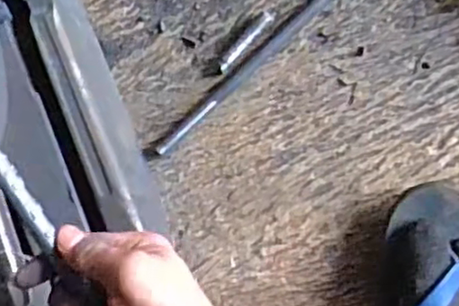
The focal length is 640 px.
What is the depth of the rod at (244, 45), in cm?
55.7
